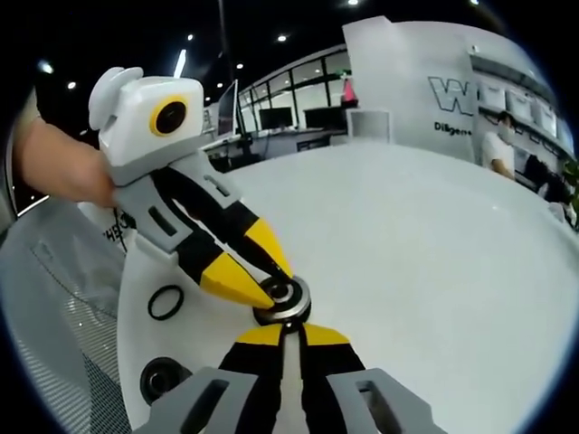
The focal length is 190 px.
1. Give the depth of the point at 403,89 relative to the camera.
Around 155.4 centimeters.
2. Which is closer: the wheel @ 282,295, the point at 272,221?
The wheel @ 282,295.
3. Between the point at 270,128 and the point at 419,318, which is nearer the lens?
The point at 419,318.
4. Relative to the camera, is the point at 328,310 farther off than the point at 156,256? True or false?
True.
5. Checking: how far is the point at 403,89 from the point at 286,365?
Around 267.0 centimeters.
